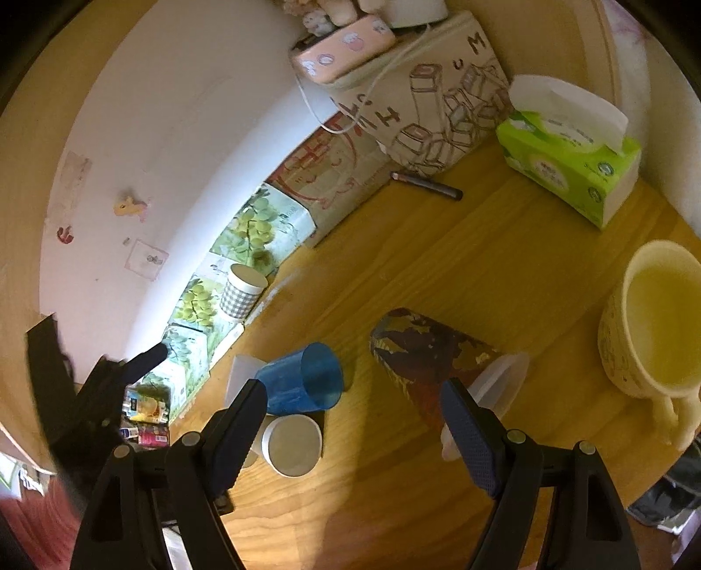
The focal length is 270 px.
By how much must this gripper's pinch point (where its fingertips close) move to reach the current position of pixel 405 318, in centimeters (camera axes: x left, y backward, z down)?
(-3.9, -8.4, -3.0)

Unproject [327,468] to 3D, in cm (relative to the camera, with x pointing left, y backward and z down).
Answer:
(3.1, -26.8, 17.9)

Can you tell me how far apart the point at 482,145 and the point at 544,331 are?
24.0 centimetres

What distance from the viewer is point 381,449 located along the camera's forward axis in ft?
0.788

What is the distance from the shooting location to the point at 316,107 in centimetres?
29.8

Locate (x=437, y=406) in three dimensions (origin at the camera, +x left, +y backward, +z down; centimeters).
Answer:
(-5.0, -15.4, 5.9)

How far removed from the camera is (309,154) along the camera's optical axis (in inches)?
13.91

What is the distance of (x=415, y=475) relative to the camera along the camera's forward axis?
211 millimetres

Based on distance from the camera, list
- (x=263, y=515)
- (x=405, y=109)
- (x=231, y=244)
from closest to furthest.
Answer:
(x=405, y=109) → (x=263, y=515) → (x=231, y=244)

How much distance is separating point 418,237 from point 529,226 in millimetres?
125

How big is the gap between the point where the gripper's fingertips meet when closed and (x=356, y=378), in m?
0.160

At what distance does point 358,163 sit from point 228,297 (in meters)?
0.301

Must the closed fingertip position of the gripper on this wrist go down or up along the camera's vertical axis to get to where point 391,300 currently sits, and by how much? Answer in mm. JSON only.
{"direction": "up", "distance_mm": 47}

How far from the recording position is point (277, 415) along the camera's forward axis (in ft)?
0.891

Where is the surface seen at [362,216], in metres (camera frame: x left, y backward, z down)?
(-0.010, -0.357, -0.127)

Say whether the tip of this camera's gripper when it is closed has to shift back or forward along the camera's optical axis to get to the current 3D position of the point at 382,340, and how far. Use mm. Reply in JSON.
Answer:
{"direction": "forward", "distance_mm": 82}

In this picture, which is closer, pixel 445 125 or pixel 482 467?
pixel 482 467

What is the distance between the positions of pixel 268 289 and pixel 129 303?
309 millimetres

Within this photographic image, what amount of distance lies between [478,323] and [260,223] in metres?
0.362

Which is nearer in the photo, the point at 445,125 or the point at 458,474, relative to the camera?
the point at 458,474

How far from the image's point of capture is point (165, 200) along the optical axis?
0.310 meters

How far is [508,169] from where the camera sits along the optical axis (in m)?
0.241

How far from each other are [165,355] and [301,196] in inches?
12.56

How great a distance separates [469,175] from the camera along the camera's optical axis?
271mm

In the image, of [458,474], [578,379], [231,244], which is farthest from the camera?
[231,244]

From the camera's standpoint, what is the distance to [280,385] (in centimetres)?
26.4

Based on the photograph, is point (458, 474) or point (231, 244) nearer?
point (458, 474)
